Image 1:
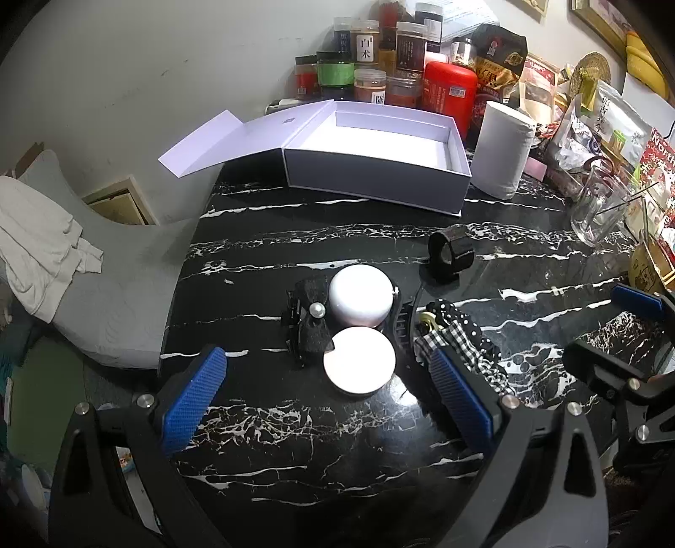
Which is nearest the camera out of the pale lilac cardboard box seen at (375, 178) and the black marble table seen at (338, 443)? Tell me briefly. The black marble table, I think.
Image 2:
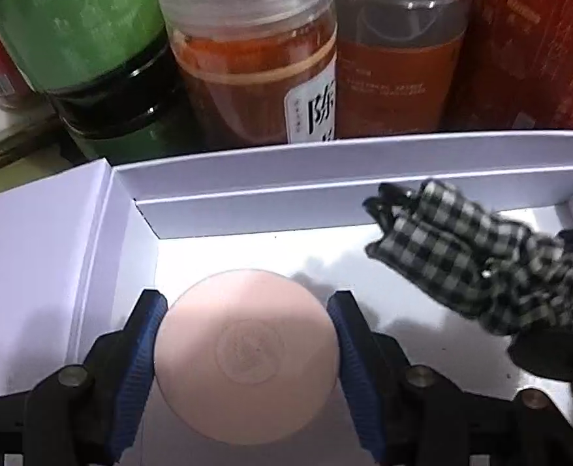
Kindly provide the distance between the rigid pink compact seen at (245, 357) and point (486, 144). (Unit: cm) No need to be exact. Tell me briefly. About 11 cm apart.
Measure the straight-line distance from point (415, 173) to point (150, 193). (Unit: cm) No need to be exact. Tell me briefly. Just about 10 cm.
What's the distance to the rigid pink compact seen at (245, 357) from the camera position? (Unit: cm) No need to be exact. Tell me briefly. The depth is 10 cm.
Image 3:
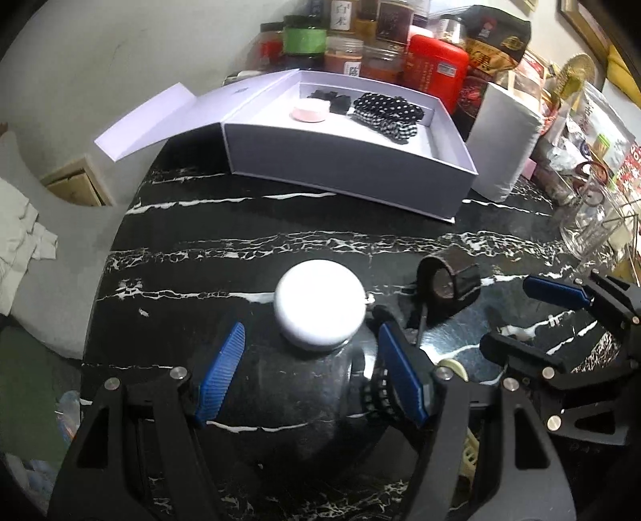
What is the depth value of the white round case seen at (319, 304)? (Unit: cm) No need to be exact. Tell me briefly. That's 13 cm.
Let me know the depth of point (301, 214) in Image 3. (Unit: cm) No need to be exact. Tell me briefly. Maybe 21 cm.
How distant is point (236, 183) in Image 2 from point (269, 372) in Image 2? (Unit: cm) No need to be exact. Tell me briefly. The distance is about 8 cm.
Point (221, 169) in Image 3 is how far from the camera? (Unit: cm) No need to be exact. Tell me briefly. About 24 cm from the camera.
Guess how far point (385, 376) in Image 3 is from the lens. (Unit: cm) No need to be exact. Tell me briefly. About 14 cm from the camera.
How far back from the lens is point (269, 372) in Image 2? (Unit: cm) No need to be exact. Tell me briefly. It's about 10 cm away.
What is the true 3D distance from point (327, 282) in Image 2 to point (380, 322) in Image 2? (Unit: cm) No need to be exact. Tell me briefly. Close to 3 cm.
